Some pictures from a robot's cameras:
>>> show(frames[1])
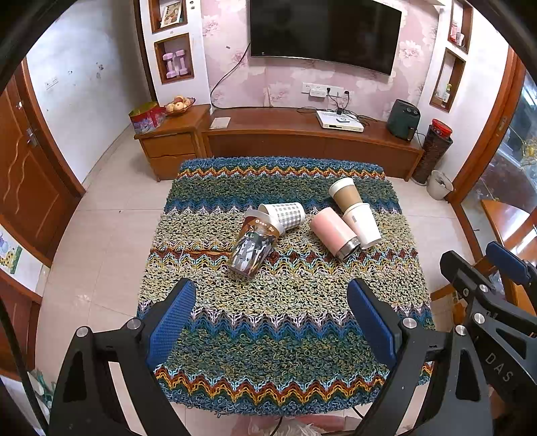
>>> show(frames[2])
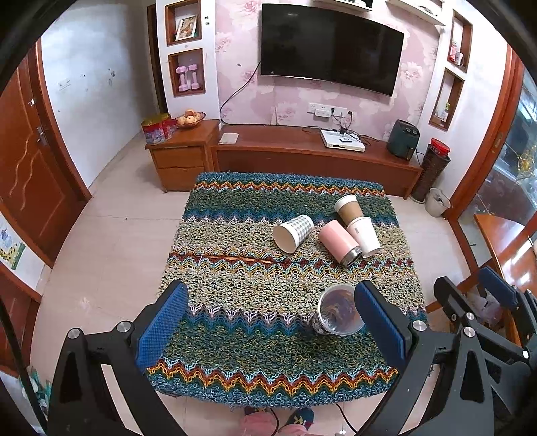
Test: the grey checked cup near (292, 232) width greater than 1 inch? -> yes
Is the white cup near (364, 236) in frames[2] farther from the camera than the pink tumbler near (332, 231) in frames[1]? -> yes
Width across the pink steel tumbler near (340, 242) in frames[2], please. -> ~2.5 inches
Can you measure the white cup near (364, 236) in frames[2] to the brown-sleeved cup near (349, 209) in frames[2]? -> ~3.5 inches
